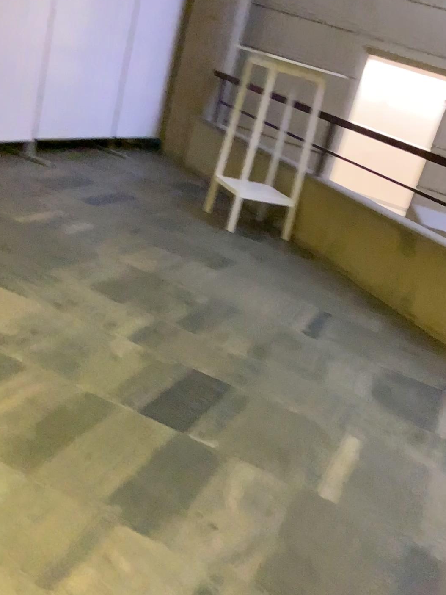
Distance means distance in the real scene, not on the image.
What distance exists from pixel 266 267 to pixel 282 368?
1447 millimetres

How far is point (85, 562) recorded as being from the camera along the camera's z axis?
5.11 feet

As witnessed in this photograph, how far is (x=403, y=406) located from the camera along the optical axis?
282 cm

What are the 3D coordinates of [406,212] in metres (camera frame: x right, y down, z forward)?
(1.17, -0.54, 4.27)

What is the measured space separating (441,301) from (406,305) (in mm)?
269

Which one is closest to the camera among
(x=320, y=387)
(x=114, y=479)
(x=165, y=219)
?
(x=114, y=479)

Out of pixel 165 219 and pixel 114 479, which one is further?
pixel 165 219

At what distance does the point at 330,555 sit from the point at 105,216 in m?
3.02

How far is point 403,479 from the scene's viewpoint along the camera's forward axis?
2.27 metres

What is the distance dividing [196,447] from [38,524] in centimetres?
61

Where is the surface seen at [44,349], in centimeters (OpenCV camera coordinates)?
(-65, 19, 249)

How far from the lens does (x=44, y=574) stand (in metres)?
1.49

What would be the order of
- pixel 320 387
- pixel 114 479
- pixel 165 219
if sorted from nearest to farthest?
pixel 114 479
pixel 320 387
pixel 165 219

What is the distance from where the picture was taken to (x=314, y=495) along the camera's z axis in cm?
205

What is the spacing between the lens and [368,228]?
14.5ft

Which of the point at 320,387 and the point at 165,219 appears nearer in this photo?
the point at 320,387

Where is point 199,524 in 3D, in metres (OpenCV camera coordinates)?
(-0.06, 0.61, 1.78)

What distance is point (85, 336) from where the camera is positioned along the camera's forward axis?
2.67 meters

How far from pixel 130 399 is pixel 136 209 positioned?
259cm

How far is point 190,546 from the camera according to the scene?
1692 mm

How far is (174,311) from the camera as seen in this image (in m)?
3.15

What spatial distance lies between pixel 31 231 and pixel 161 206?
1.43 metres
